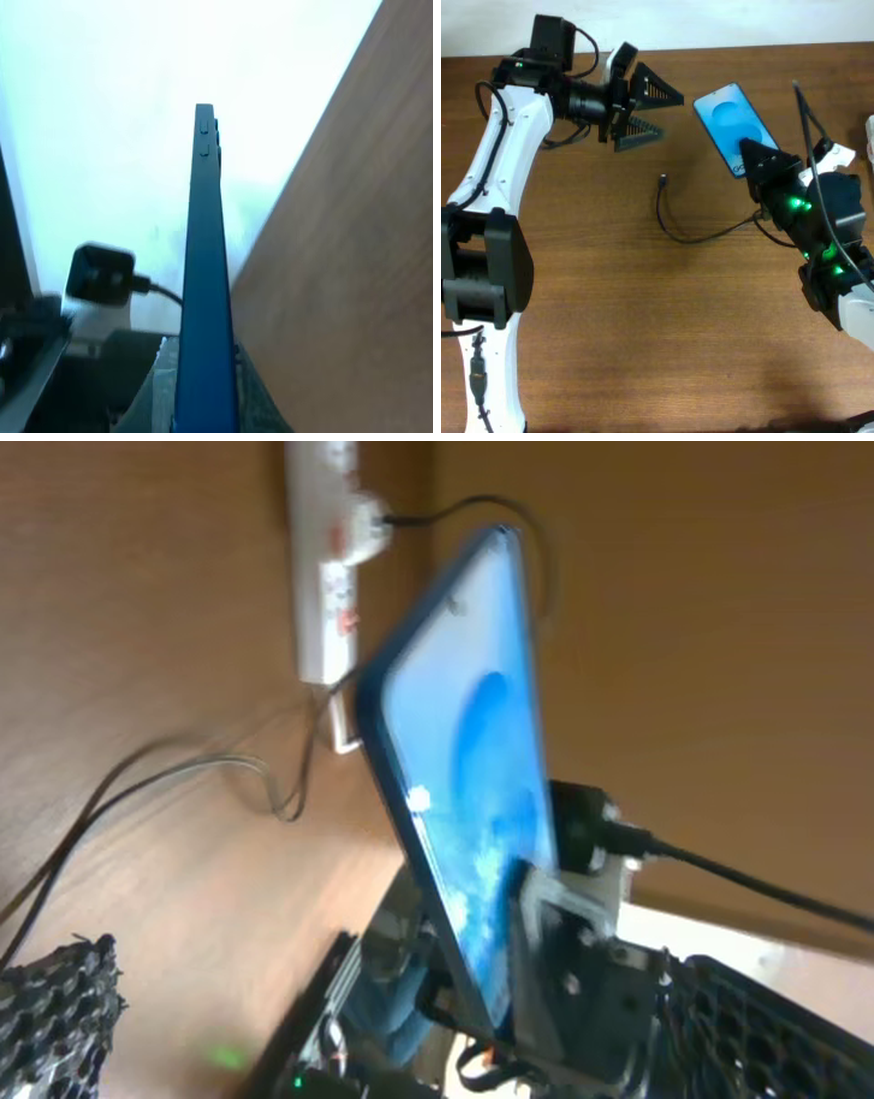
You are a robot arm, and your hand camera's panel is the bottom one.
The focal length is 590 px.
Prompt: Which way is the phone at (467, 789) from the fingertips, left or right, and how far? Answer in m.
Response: right by 0.018 meters

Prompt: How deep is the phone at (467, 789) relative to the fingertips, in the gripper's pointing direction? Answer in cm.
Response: 6.5 centimeters

